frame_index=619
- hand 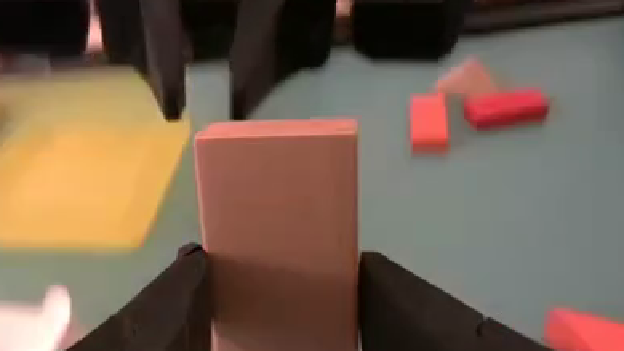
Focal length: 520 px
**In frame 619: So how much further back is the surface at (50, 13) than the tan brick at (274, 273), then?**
Approximately 8.5 cm.

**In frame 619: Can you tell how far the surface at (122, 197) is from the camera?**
Approximately 43.6 cm.

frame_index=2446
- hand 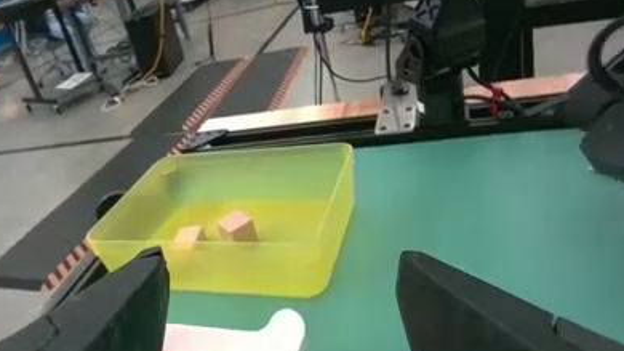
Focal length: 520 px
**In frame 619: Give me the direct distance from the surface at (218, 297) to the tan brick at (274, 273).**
Approximately 1.3 cm.

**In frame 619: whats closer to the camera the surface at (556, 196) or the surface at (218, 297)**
The surface at (218, 297).

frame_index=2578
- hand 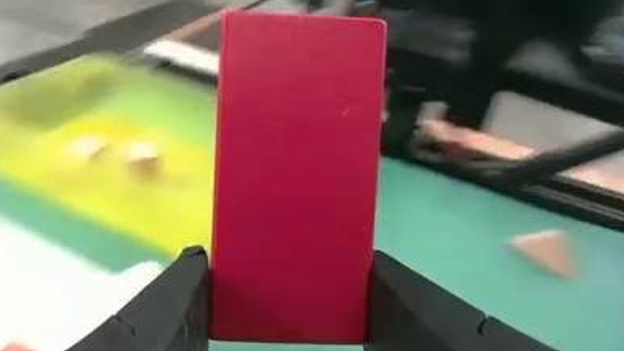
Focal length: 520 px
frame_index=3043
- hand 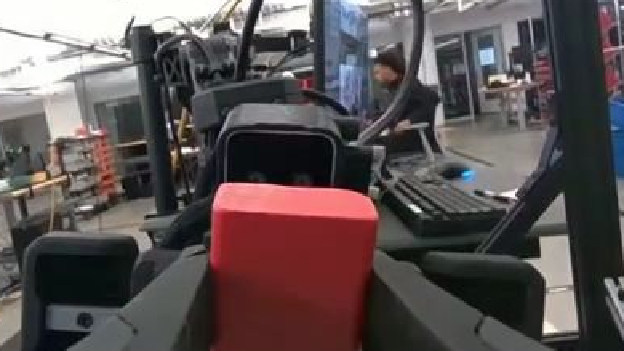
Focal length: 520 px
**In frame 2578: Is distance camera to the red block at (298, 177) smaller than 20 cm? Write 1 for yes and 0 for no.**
1

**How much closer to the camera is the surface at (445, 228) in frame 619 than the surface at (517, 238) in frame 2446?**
10.4 cm.

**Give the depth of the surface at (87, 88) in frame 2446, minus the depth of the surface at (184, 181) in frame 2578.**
392.0 cm.

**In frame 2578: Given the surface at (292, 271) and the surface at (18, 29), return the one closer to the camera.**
The surface at (292, 271).

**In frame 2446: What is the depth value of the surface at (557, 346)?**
Approximately 7.0 cm.

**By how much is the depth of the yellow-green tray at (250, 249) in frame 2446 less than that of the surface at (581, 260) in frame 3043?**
8.6 cm.

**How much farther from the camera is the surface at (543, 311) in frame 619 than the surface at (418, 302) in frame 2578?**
25.4 cm.

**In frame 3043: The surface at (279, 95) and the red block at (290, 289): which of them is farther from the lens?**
The surface at (279, 95).

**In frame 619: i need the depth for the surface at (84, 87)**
Approximately 52.4 cm.

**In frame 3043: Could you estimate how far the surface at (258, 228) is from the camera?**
Approximately 9.6 cm.

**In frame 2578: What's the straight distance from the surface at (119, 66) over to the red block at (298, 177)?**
Approximately 54.0 cm.

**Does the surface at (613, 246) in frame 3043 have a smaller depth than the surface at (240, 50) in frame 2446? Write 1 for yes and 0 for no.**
1

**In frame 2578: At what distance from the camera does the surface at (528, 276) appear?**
Approximately 50.2 cm.

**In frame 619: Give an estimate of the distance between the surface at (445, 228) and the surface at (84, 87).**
Approximately 38.5 cm.

